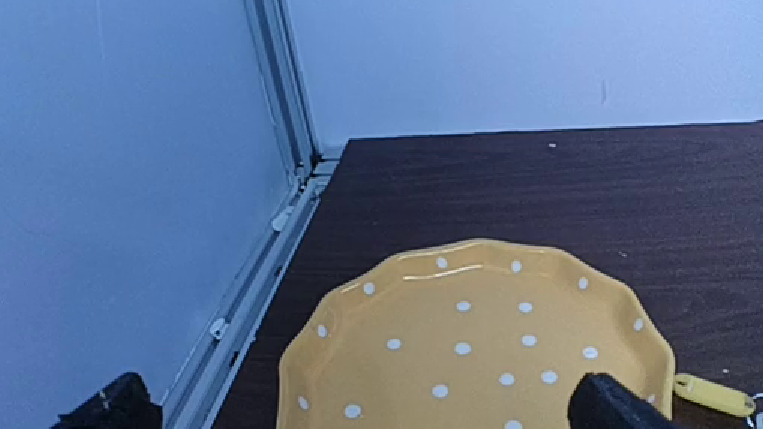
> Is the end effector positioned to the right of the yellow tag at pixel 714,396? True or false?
False
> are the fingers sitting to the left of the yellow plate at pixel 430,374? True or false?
True
